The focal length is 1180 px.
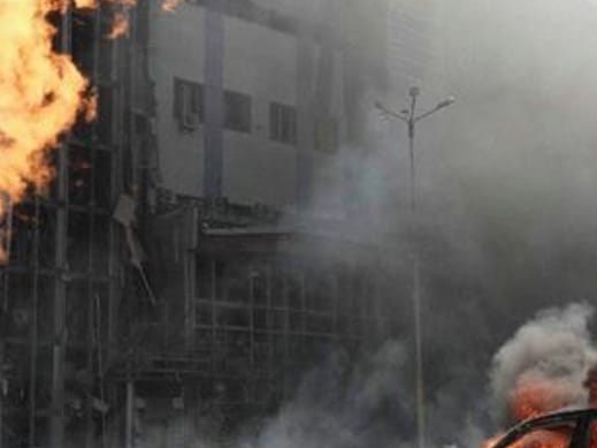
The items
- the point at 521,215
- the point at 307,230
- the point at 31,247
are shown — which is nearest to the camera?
the point at 31,247

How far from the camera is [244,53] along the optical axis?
132 feet

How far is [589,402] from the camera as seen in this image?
49.3 ft

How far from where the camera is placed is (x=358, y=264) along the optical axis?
40021 millimetres

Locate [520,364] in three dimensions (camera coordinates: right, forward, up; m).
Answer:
(3.41, 17.96, -2.16)

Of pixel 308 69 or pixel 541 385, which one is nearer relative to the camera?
pixel 541 385

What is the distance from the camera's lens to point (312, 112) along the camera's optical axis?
42.5 m

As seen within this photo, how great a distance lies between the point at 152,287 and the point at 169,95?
627 centimetres

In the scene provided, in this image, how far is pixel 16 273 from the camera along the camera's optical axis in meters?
31.5

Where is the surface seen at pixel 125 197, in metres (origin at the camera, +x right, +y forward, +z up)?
(-4.91, 34.27, 0.74)

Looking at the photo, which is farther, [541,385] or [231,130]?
[231,130]

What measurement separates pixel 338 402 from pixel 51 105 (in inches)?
542

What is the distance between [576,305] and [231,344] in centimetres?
1142

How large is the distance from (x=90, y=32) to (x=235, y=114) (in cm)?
708

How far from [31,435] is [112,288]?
4980 mm

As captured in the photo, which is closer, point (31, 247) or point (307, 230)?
point (31, 247)

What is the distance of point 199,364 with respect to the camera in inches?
1368

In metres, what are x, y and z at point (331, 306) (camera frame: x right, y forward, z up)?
(1.14, 39.93, -2.81)

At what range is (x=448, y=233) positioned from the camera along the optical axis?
42236mm

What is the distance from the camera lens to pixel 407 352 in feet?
128

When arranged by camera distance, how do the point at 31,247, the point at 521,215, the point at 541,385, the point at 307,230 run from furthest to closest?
1. the point at 521,215
2. the point at 307,230
3. the point at 31,247
4. the point at 541,385

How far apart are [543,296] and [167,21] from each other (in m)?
16.8

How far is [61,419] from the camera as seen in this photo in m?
31.6
